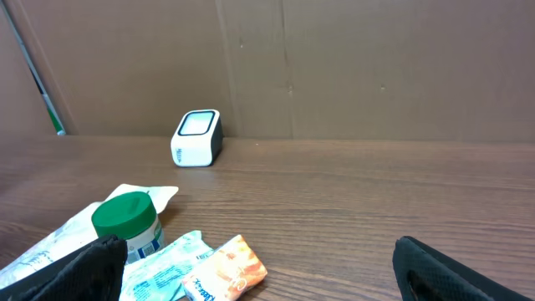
Suppose the teal packet at (153, 275) gets nudged to the right in the picture; would it end up more centred?
Yes.
Which side of the frame, right or left, holds the teal packet at (153, 275)?
Left.
